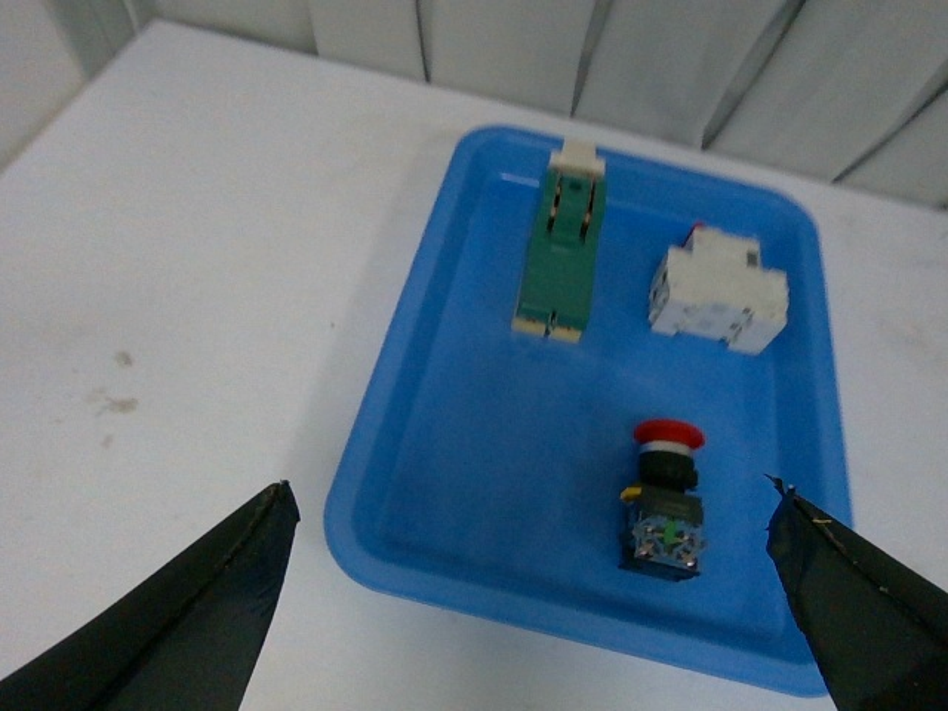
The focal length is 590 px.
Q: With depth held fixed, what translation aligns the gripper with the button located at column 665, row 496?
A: 8.6cm right; 13.2cm down
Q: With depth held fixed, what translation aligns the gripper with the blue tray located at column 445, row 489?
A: 2.4cm left; 14.7cm down
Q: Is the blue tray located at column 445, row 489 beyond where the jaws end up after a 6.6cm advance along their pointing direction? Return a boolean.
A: True
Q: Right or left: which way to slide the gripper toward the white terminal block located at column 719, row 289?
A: Right
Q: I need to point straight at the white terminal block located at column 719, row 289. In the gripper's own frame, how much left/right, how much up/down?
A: 14.1cm right; 7.0cm down
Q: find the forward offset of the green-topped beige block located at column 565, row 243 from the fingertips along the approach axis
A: Roughly 28.2cm
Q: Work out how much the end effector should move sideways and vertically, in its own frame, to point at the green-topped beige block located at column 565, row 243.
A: 4.9cm right; 5.1cm down
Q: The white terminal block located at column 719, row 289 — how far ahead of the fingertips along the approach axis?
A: Roughly 25.5cm
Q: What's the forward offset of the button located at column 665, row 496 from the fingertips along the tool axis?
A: Roughly 14.1cm
